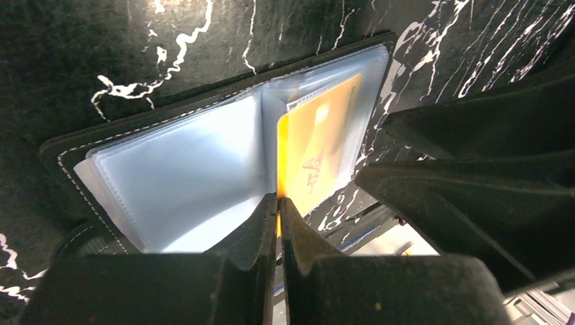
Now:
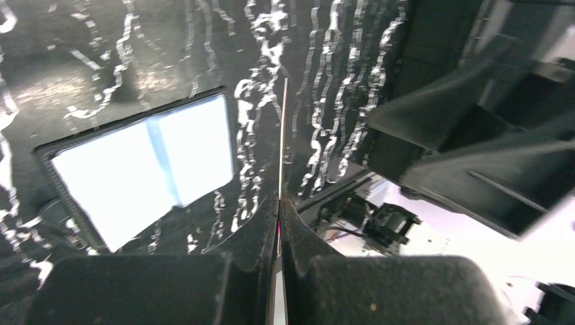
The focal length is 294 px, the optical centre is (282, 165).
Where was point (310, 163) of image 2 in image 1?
hidden
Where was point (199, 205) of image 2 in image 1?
hidden
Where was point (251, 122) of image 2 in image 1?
[393, 95]
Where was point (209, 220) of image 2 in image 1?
hidden
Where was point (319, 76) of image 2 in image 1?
[505, 20]
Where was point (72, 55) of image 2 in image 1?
out of view
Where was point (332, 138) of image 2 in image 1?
hidden
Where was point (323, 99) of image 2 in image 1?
[488, 59]
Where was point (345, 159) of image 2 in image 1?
hidden
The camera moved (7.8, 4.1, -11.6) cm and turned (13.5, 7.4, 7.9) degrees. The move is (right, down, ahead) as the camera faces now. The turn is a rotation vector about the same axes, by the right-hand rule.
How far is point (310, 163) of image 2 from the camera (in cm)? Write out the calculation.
In image 1: hidden, so can't triangulate
Depth: about 46.1 cm
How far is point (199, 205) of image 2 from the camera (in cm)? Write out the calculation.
In image 1: hidden, so can't triangulate
Depth: about 32.2 cm
